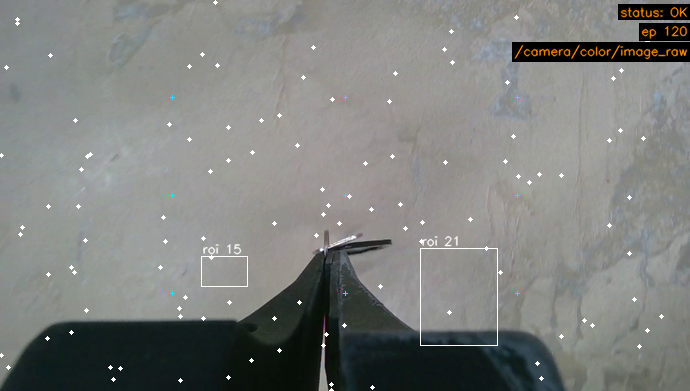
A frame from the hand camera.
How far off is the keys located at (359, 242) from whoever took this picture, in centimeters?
21.8 cm
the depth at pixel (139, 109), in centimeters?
20.4 cm
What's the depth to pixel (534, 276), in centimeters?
23.2 cm
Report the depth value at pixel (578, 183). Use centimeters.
23.8 cm
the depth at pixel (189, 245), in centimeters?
20.5 cm
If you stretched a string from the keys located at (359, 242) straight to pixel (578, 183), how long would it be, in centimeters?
15.8 cm
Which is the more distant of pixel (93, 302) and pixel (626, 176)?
pixel (626, 176)
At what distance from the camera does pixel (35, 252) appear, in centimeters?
19.4 cm
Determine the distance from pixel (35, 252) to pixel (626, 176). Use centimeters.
37.8 cm
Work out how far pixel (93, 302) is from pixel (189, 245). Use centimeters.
6.1 cm
